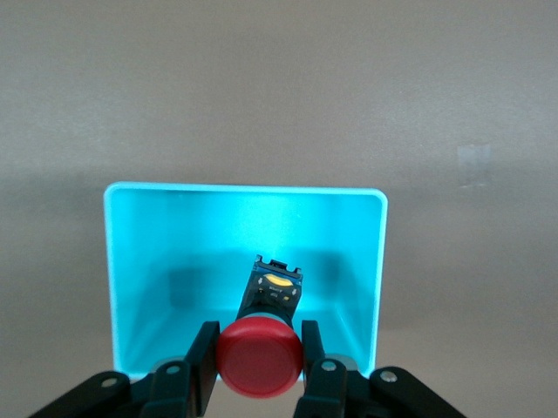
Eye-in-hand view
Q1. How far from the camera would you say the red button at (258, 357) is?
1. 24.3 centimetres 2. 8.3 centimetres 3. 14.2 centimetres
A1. 3.

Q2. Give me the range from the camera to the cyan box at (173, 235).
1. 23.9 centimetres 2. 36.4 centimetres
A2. 1.

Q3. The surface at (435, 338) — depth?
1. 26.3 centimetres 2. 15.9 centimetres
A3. 1.

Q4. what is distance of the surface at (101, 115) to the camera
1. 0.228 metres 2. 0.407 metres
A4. 1.

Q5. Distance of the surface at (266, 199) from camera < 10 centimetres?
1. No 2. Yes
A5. 1.

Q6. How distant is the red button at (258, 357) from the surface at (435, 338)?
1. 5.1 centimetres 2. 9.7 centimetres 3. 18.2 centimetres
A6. 3.

